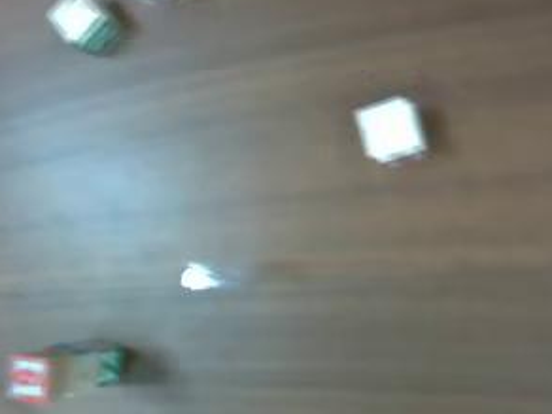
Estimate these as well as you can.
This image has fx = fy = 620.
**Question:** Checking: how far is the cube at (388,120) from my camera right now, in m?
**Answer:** 0.376 m

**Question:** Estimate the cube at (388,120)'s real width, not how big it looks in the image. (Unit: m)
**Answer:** 0.036 m

